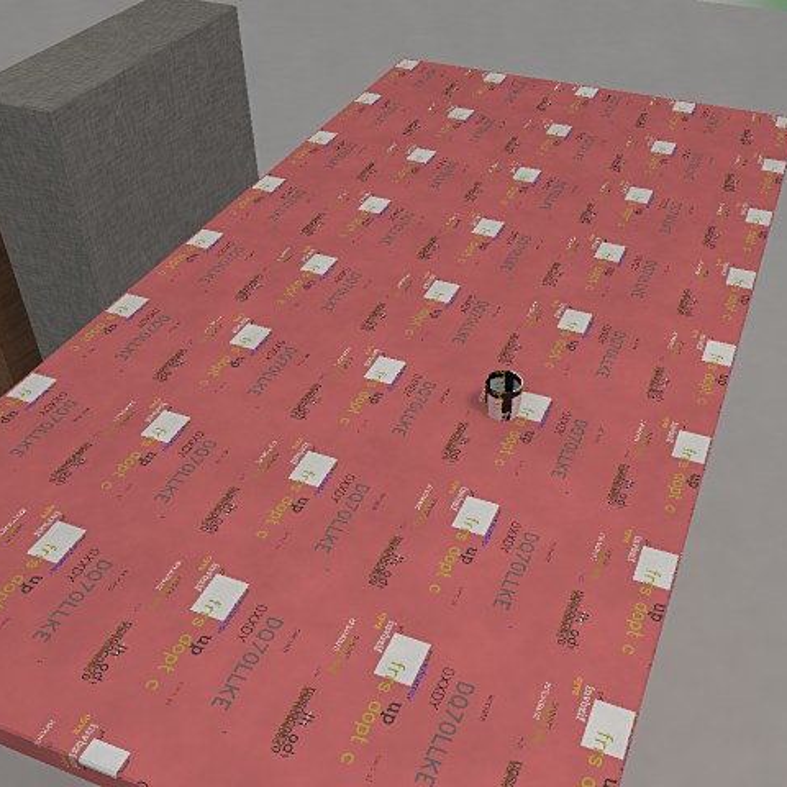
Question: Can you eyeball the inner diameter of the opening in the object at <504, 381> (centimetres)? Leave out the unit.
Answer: 3.4

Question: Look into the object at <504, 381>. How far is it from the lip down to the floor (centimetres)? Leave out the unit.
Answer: 3.2

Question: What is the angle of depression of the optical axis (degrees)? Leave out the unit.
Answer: 39

